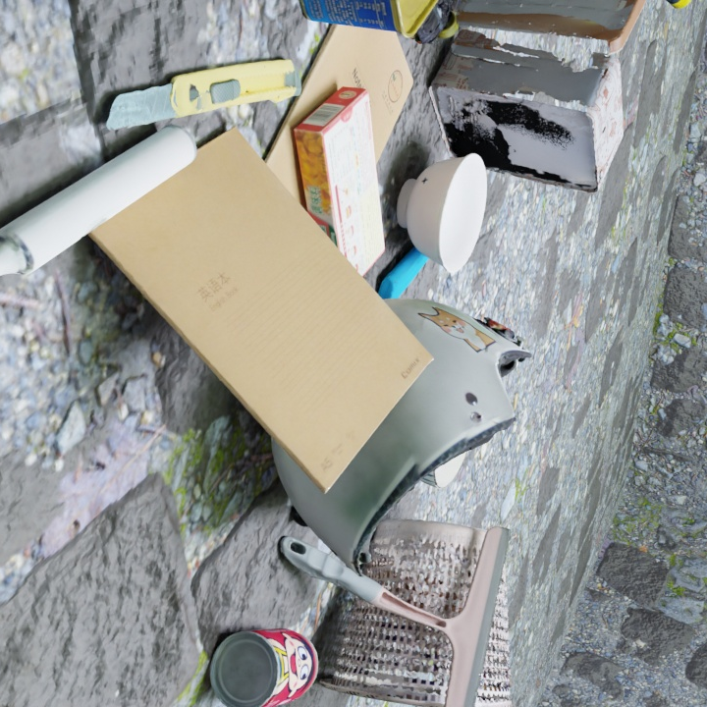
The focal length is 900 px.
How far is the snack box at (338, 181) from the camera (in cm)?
73.9
